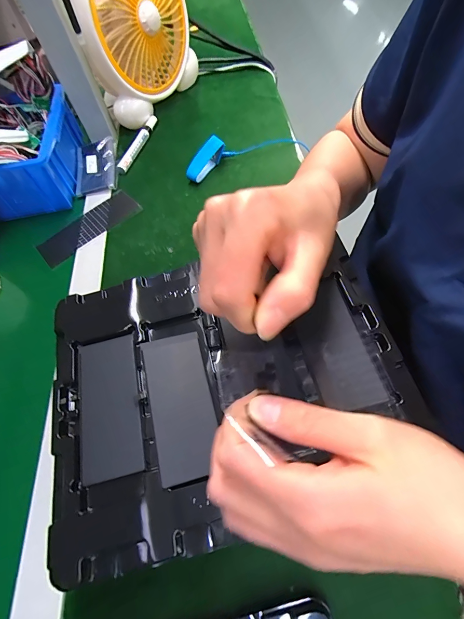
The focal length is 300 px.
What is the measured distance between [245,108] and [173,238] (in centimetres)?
32.1

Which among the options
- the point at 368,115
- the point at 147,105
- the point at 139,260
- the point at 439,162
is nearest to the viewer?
the point at 439,162

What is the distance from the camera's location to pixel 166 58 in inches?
22.42

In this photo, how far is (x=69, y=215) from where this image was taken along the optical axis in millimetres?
466

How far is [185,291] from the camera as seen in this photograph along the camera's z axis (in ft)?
0.908

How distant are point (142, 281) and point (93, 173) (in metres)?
0.301

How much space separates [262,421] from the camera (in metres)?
0.153

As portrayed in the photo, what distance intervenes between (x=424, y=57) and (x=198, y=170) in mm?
298

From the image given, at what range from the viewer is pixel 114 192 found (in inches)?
18.18

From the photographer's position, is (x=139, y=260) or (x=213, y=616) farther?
(x=139, y=260)

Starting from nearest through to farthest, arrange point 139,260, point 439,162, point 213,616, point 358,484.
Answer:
point 358,484 < point 439,162 < point 213,616 < point 139,260

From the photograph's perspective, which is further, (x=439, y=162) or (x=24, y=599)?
(x=24, y=599)

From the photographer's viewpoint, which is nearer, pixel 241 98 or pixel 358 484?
pixel 358 484

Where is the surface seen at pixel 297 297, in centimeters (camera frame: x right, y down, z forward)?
(3.1, -0.6, 14.6)

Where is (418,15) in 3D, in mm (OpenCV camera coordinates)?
(129, -203, 211)

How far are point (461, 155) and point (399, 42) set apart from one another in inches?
5.74

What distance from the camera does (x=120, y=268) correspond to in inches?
15.54

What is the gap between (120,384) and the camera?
25.4 cm

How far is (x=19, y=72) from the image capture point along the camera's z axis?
1.450ft

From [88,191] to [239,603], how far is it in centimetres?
51.1

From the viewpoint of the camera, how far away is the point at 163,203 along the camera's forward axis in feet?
1.475

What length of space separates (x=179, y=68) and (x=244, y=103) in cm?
13.3

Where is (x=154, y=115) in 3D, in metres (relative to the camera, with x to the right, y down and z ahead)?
(-0.137, -0.345, 0.542)
